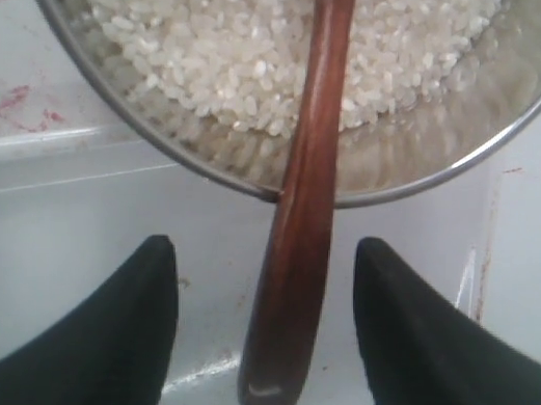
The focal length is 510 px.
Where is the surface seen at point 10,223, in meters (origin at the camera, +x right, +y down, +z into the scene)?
(-0.081, 0.006, 0.162)

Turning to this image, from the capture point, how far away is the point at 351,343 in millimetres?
233

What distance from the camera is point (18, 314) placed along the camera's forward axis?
17.4 centimetres

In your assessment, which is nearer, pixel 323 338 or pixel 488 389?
pixel 488 389

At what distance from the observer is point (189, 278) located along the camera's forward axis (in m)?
0.192

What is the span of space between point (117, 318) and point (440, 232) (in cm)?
17.5

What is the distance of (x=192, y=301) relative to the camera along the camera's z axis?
0.643 ft

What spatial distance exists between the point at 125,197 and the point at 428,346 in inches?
4.74

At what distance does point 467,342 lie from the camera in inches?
3.12

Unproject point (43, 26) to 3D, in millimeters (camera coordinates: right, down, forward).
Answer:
(-65, -51, 144)

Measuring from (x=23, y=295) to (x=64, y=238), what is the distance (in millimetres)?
23

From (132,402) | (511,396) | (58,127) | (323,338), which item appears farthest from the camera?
(323,338)

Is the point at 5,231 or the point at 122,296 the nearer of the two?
the point at 122,296

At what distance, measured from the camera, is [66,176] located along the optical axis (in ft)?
0.534

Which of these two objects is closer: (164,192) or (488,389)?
(488,389)

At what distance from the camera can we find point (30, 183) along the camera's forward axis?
16.0 centimetres

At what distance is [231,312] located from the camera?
8.02 inches

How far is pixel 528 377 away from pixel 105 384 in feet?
0.188

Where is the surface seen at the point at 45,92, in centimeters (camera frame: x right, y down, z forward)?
(-6.7, -3.3, 15.1)

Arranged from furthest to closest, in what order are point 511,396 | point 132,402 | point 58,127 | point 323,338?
point 323,338 > point 58,127 > point 132,402 > point 511,396

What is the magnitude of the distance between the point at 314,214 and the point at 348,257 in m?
0.101

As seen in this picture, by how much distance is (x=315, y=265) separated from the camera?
0.401 ft
